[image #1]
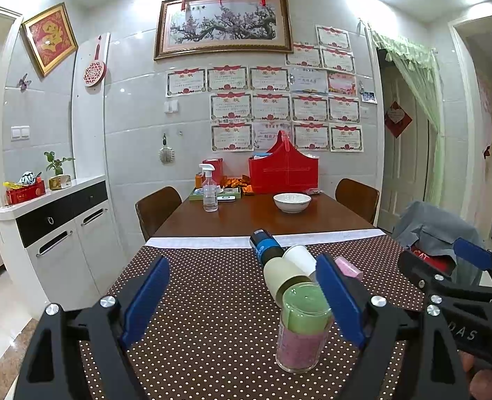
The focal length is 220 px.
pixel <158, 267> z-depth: 0.100m.
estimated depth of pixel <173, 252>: 0.604m.
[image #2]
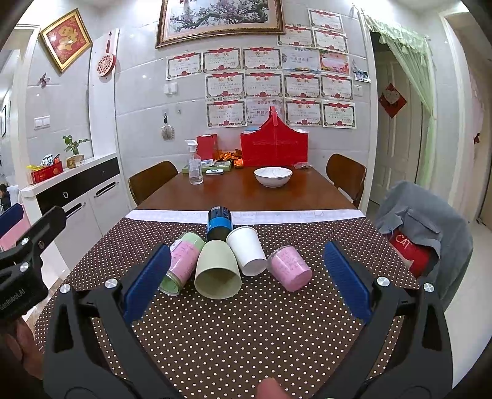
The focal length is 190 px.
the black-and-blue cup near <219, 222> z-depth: 0.434m.
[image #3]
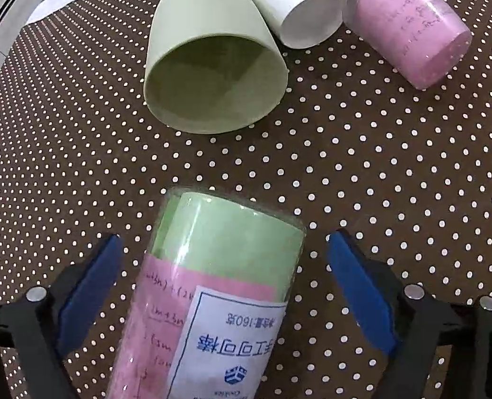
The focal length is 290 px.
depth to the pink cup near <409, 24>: 0.122m.
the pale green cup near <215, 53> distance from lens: 0.183m.
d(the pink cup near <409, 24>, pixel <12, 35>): 1.434m.
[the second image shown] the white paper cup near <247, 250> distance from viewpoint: 0.346m.
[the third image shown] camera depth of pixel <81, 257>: 0.191m.
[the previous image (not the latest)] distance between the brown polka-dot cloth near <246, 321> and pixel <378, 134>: 2.460m.
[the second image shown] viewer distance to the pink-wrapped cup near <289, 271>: 0.293m.
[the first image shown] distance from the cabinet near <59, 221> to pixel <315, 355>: 1.280m.
